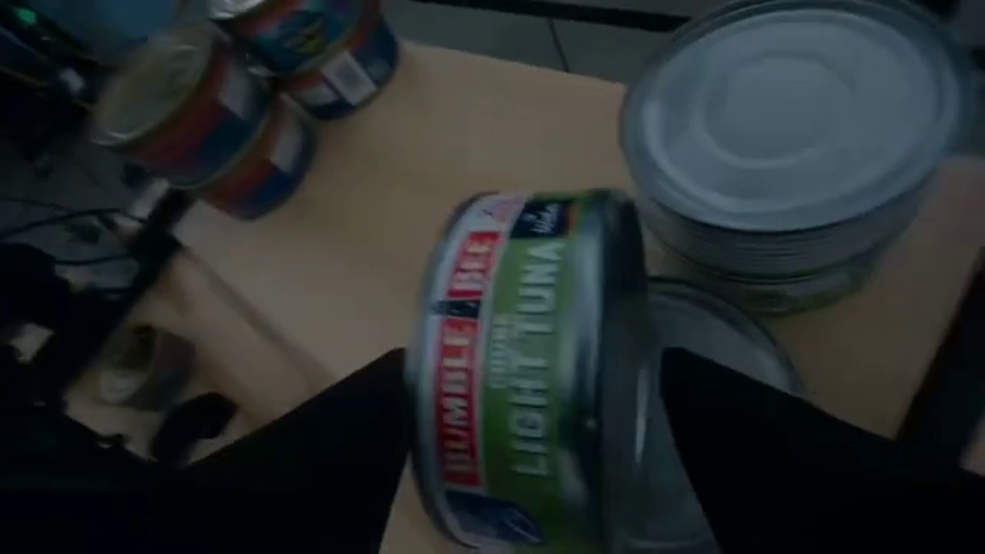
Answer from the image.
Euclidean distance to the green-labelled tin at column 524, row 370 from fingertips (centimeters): 3
